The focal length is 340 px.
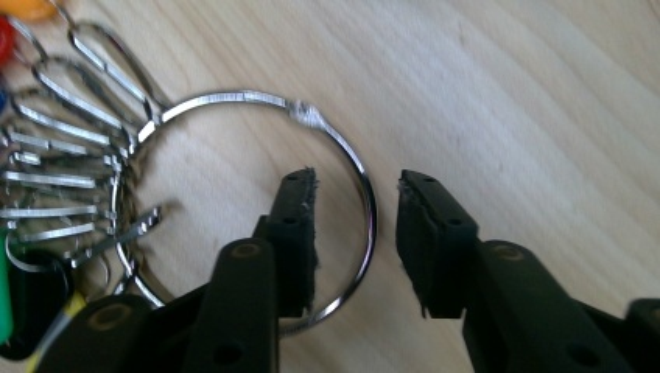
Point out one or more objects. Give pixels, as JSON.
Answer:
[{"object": "metal ring", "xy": [343, 156]}]

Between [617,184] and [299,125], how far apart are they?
0.118 meters

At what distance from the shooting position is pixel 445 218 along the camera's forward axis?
0.241ft

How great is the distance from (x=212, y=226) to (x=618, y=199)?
0.486ft

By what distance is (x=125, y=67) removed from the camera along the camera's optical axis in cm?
10.9

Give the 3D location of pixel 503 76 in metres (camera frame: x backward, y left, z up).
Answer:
(-0.116, -0.060, 0.038)

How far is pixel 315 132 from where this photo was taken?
0.115 m

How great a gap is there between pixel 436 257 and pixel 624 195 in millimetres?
101

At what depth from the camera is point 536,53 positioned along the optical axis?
0.378 feet

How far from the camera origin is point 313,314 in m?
0.123

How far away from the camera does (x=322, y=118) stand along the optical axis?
0.114 meters

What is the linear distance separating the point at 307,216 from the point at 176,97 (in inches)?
2.67

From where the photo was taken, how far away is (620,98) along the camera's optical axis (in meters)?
0.119

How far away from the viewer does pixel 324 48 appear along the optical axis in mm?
111

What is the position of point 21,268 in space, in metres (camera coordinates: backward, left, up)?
(-0.113, 0.104, -0.028)
